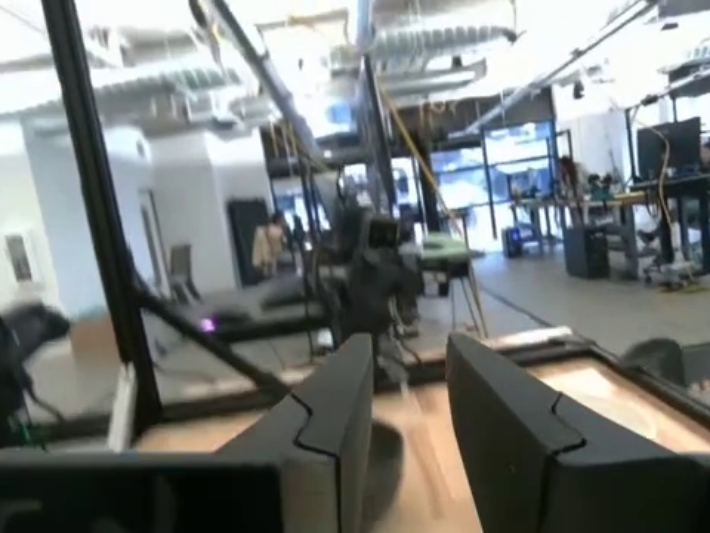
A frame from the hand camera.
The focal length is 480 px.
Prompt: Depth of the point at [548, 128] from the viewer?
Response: The point at [548, 128] is at a depth of 16.9 ft.

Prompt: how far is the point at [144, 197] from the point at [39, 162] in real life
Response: Straight-line distance, the point at [39, 162] to the point at [144, 197]: 3.9 ft.

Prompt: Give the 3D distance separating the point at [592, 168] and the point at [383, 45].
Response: The distance from the point at [592, 168] to the point at [383, 45] is 8.2 ft.

